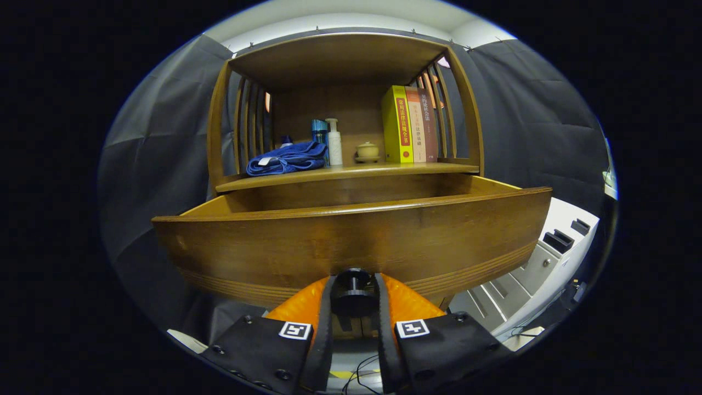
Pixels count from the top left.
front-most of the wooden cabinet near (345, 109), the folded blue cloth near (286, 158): The folded blue cloth.
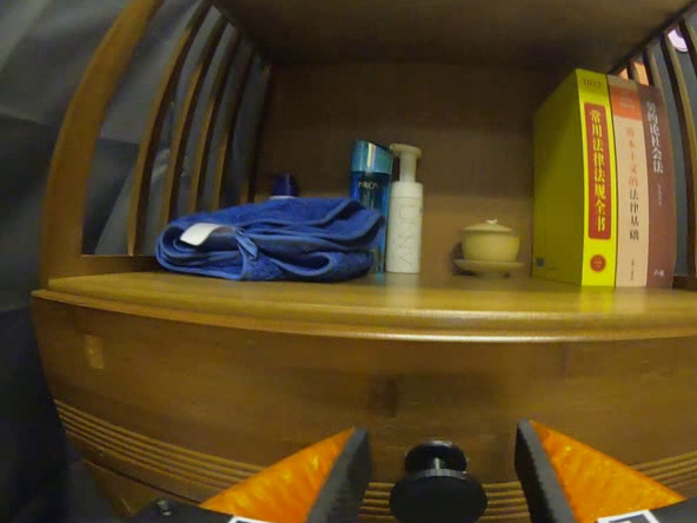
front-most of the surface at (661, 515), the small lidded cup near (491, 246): The surface at (661, 515).
